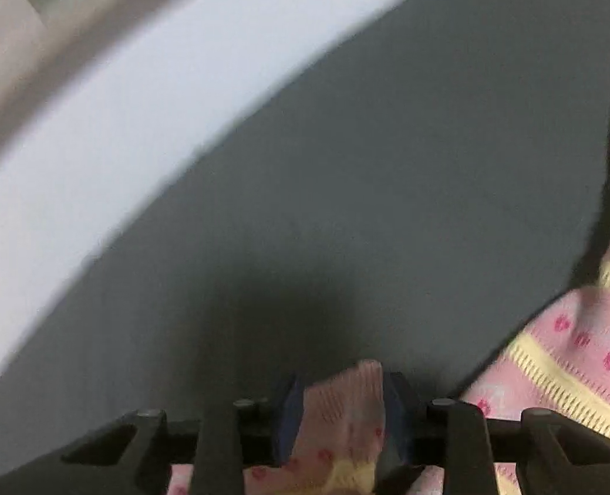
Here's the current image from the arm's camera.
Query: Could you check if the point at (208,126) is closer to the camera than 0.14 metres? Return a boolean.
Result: False
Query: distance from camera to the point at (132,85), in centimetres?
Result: Estimated at 25.3 centimetres.
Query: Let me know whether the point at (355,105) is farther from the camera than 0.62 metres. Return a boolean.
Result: False
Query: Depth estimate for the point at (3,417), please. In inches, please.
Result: Around 10.0 inches.
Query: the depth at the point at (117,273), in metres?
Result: It's about 0.277 metres away.
